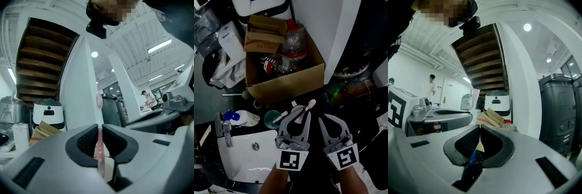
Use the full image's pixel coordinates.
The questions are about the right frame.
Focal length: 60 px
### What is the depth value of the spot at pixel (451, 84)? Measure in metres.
~2.494 metres.

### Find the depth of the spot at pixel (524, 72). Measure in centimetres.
~35.2 centimetres.

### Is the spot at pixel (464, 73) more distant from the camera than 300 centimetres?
No.

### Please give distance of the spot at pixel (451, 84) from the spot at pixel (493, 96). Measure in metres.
~2.365 metres.

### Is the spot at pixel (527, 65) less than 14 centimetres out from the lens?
No.

